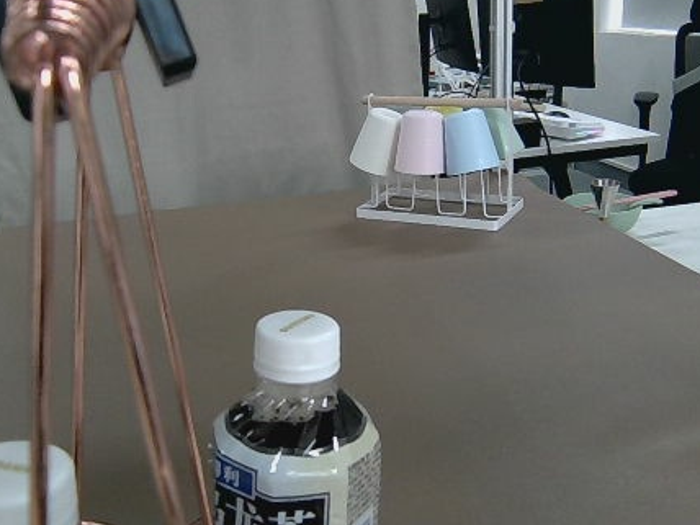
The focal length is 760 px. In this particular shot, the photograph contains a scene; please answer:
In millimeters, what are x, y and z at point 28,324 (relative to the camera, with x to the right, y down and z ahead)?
(-363, 70, 858)

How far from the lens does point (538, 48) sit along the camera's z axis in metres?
2.095

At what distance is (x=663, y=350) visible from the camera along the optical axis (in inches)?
27.69

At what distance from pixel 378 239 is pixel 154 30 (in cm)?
92.2

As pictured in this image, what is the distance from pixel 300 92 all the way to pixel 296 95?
0.011m

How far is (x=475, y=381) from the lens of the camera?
0.671 m

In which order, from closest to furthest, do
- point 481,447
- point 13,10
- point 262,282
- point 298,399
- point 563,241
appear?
point 13,10 → point 298,399 → point 481,447 → point 262,282 → point 563,241

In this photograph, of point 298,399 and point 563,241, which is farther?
point 563,241

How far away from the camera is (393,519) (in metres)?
0.506

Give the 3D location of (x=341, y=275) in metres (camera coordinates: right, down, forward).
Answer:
(-0.011, 0.016, 0.942)

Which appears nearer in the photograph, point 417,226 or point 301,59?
point 417,226

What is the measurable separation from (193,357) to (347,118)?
1225 mm

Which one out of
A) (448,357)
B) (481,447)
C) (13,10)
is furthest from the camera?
(448,357)

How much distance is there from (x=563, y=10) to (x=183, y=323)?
155.9cm

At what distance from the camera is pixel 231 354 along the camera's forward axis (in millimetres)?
754

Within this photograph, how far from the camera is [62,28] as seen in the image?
12.6 centimetres

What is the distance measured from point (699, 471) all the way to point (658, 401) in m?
0.098

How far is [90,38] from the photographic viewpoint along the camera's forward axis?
130 millimetres

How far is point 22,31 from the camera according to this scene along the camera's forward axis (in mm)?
125

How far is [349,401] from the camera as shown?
0.945 feet

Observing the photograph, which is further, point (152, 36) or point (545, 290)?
point (545, 290)

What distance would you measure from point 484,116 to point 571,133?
3.782 feet

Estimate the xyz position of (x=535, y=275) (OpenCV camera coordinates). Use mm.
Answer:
(222, 16, 901)
